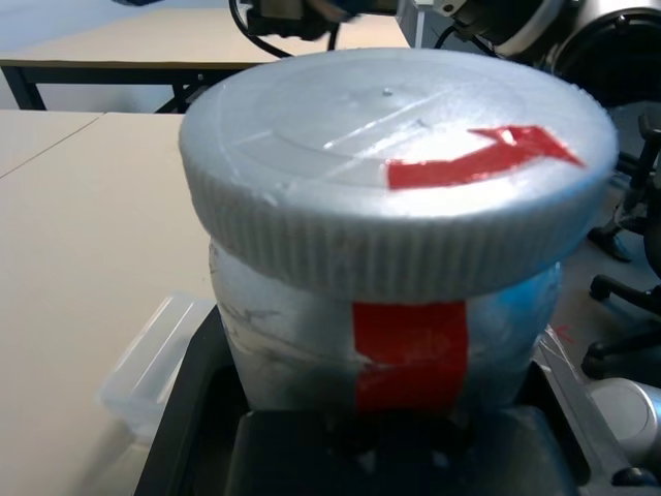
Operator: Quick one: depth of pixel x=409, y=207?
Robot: 49 mm
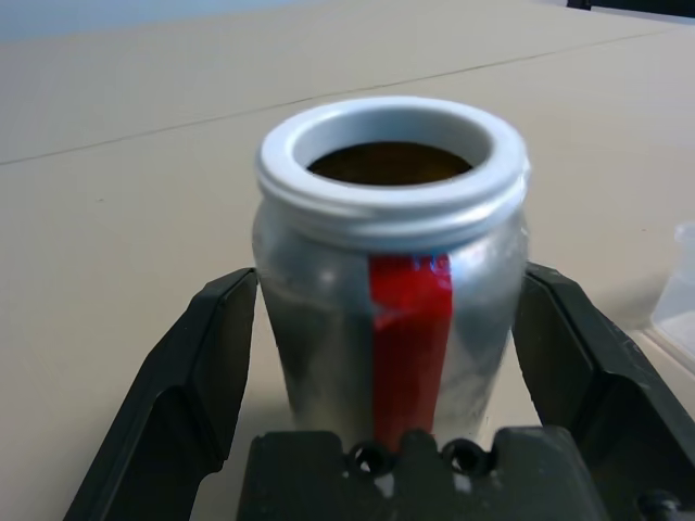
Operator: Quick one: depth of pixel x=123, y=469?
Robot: 62 mm
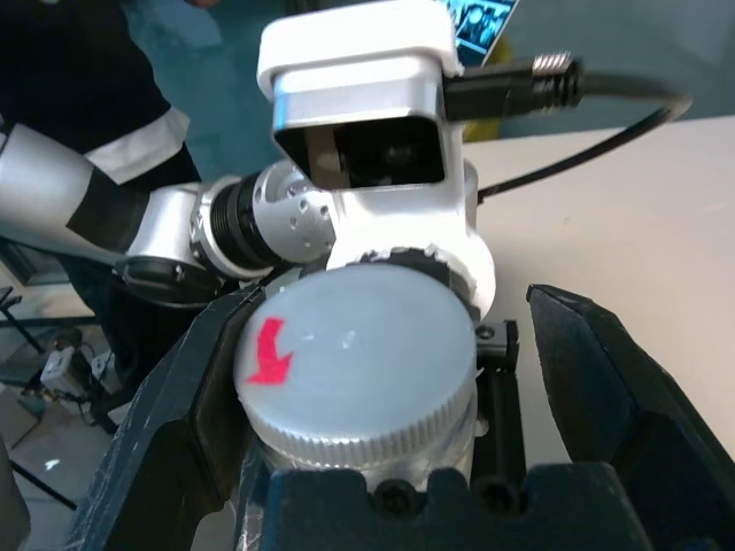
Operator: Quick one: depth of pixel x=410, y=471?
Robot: 90 mm
